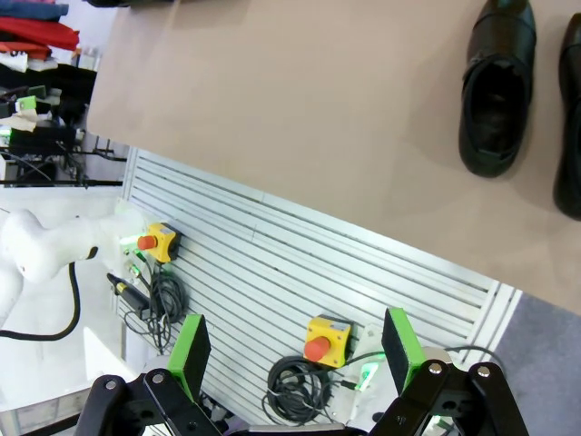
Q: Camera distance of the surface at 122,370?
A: 865 mm, roughly.
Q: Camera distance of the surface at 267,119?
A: 510 mm, roughly.
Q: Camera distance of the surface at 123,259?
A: 831 mm, roughly.
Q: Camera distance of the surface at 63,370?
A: 1674 mm, roughly.
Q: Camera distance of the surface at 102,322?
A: 1787 mm, roughly.
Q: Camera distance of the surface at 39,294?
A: 1493 mm, roughly.
